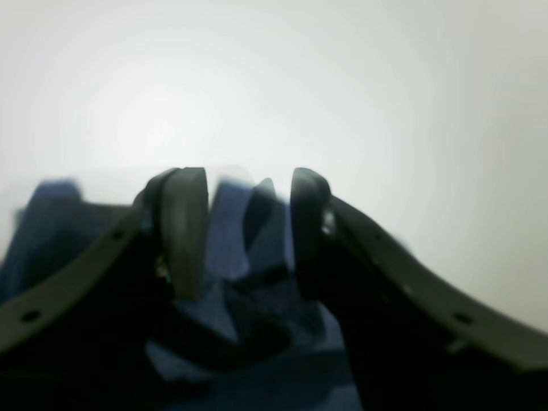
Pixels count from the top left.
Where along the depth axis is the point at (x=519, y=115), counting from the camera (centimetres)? 16 centimeters
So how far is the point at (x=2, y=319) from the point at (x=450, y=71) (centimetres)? 17 centimeters
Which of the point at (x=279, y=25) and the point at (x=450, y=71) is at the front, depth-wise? The point at (x=279, y=25)
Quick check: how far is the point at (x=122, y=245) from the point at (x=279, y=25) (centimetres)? 9 centimeters
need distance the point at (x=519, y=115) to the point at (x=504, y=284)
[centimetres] 9 centimeters
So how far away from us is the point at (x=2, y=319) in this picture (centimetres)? 5 centimeters
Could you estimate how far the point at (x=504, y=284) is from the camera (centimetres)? 18 centimeters
